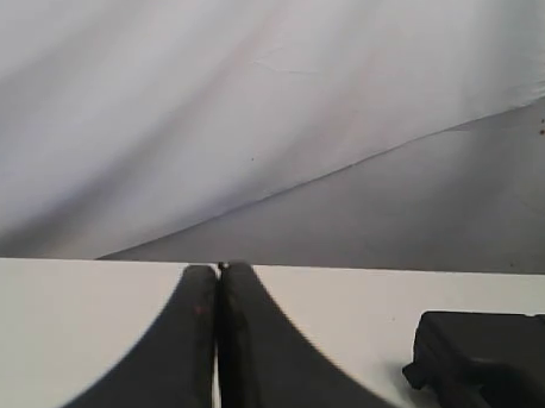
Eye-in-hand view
From the wrist cam's point of view, where is the case relative to the gripper's aim, horizontally and vertically (mm)? Just the number. Use signs: + is right and up.
Answer:
(229, -236)
Tell me how much farther the gripper must advance to line up with the case. I need it in mm. Just the number.
Answer:
269
